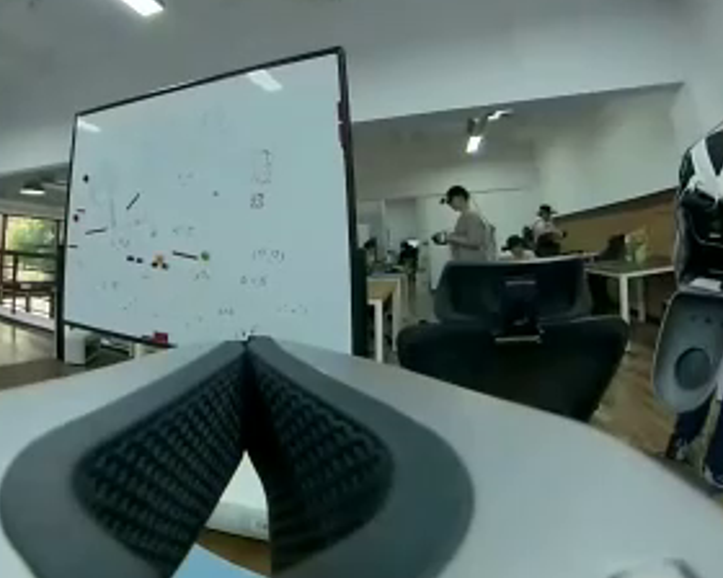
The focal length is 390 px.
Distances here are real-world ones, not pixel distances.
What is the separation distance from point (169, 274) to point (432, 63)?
264.7cm

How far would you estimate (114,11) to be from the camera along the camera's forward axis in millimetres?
2697

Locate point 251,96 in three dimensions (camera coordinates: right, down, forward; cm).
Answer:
(-31.2, -56.3, 102.6)

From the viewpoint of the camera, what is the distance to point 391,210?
16.562 ft

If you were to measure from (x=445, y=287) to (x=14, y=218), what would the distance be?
604.1 centimetres

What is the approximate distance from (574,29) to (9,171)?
6629mm

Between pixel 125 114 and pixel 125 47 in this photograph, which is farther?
pixel 125 47

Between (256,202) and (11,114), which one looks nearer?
(256,202)

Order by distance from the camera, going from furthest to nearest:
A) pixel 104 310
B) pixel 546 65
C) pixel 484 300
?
1. pixel 546 65
2. pixel 104 310
3. pixel 484 300

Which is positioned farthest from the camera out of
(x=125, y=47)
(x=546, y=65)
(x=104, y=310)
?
(x=125, y=47)

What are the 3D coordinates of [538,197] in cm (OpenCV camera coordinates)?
(233.9, -106.7, 506.0)

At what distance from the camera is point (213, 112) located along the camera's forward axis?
1.06 m

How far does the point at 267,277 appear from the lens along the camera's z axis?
42.27 inches

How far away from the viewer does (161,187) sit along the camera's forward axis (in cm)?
113.3

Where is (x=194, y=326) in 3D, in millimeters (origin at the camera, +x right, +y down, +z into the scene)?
(-492, 134, 1146)

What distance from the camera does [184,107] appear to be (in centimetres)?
108.3

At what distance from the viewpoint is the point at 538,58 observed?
8.643ft

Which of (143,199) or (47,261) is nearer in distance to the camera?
(143,199)

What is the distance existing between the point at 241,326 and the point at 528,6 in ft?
10.50

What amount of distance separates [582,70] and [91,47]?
203.00 inches

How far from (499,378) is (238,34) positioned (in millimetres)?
3549

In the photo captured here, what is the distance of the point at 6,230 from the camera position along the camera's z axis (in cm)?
407.0

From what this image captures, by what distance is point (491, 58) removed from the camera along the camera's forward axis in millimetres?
2693
